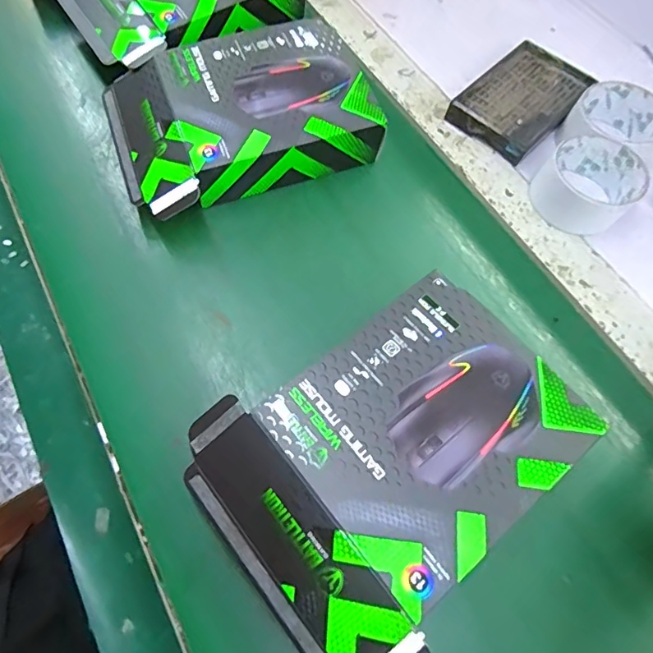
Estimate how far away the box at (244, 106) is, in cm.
47.1
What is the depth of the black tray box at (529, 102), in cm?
50.0
